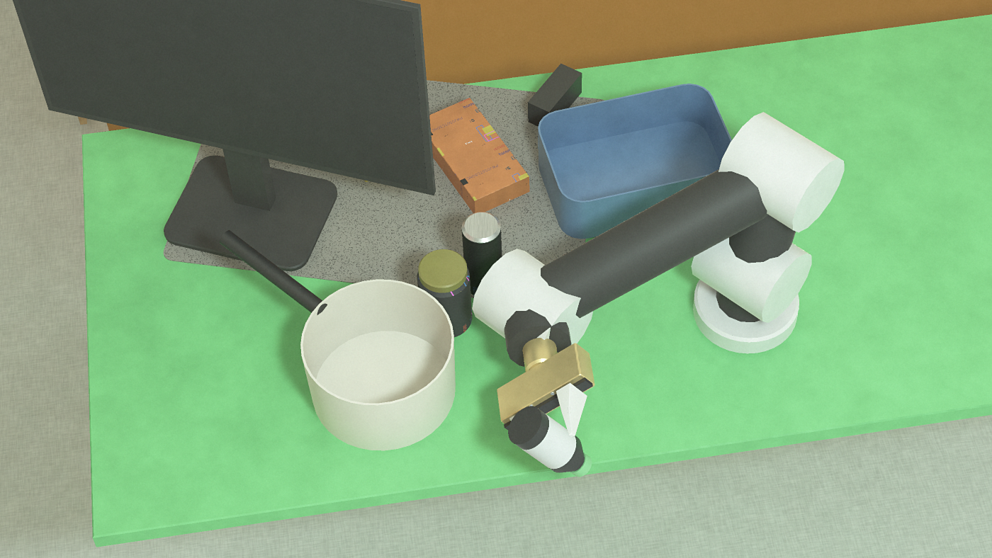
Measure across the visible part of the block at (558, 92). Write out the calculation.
Real span: about 10.5 cm
Opposite edges: (532, 123), (577, 71)
Span in pixels = sqrt((577 - 532)^2 + (123 - 71)^2) = 69 px
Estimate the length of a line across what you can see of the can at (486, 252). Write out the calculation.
Real span: about 5.1 cm
Opposite edges: (464, 254), (501, 252)
Span in pixels = sqrt((501 - 464)^2 + (254 - 252)^2) = 37 px
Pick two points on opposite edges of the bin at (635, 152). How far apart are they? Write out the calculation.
Real span: about 27.9 cm
Opposite edges: (545, 184), (723, 121)
Span in pixels = sqrt((723 - 545)^2 + (184 - 121)^2) = 189 px
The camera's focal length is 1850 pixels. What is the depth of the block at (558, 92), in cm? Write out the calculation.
Distance from the camera = focal length * real span / span in pixels = 1850 * 10.5 / 69 = 281.5 cm
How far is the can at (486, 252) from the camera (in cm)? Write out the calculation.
Distance from the camera = focal length * real span / span in pixels = 1850 * 5.1 / 37 = 255.0 cm
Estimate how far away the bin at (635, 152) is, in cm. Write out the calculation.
Distance from the camera = focal length * real span / span in pixels = 1850 * 27.9 / 189 = 273.1 cm
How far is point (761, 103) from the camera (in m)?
2.79
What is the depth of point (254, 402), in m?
2.49
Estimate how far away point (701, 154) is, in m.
2.73
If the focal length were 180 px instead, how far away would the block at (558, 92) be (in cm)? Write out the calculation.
Distance from the camera = focal length * real span / span in pixels = 180 * 10.5 / 69 = 27.4 cm
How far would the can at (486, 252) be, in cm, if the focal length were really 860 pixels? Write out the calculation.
Distance from the camera = focal length * real span / span in pixels = 860 * 5.1 / 37 = 118.5 cm
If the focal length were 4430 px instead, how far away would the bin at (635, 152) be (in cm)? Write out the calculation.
Distance from the camera = focal length * real span / span in pixels = 4430 * 27.9 / 189 = 654.0 cm
